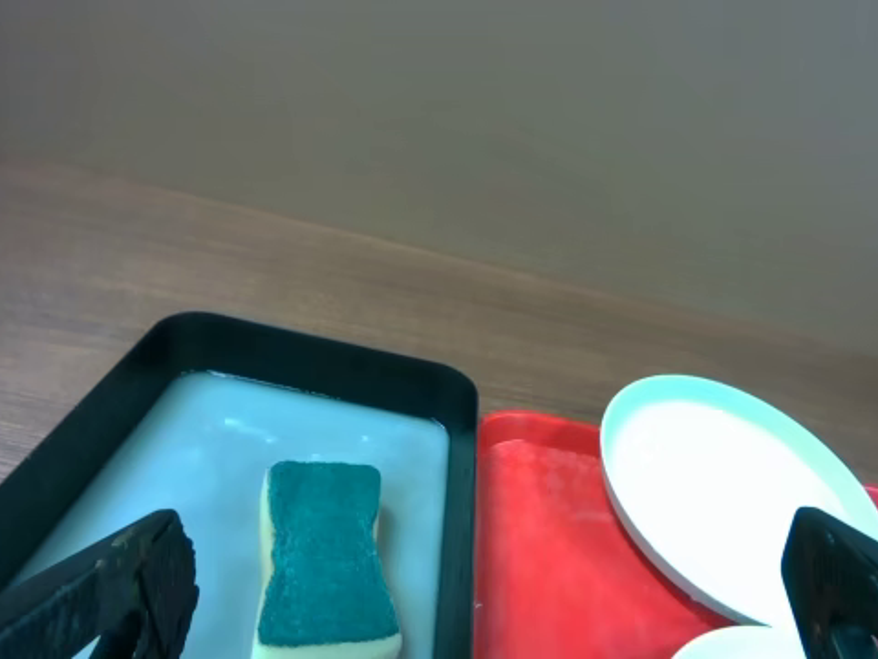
Up/down (gripper camera) from the gripper axis to the red tray at pixel (x=575, y=601) - Down
forward fingertip travel left to the green scouring sponge - 3.4 inches
left/right shift for the green scouring sponge - Left 2.4 inches
gripper lateral delta to the red tray at pixel (x=575, y=601) - Right 1.7 inches
the black tray at pixel (x=198, y=341) left/right from fingers - Left 6.9 inches
the green scouring sponge vertical misalignment, end effector frame - Down 4.9 inches
